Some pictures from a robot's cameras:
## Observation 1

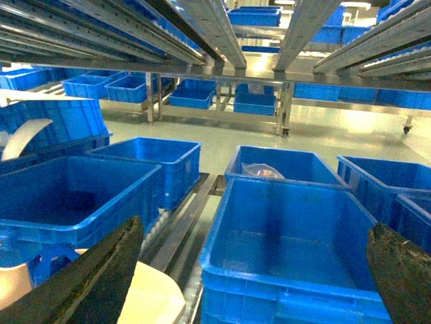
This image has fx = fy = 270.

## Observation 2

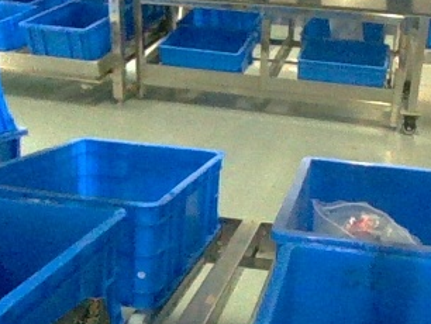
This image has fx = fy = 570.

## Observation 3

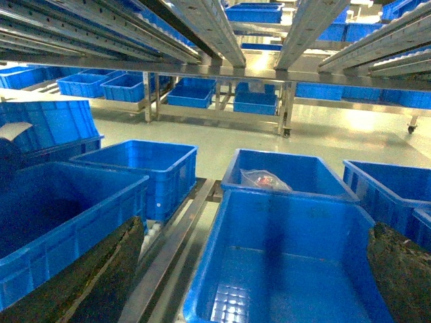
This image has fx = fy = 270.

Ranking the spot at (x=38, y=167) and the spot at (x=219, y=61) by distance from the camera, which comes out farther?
the spot at (x=219, y=61)
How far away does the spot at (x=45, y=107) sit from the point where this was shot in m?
0.943 metres
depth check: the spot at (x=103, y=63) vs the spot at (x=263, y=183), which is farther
the spot at (x=103, y=63)
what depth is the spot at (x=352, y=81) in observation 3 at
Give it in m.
0.897 metres
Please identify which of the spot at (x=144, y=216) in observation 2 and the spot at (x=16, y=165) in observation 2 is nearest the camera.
the spot at (x=144, y=216) in observation 2
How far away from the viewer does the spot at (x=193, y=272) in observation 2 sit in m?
1.029 metres
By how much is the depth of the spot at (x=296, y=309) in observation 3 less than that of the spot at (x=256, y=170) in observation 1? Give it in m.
0.454 metres
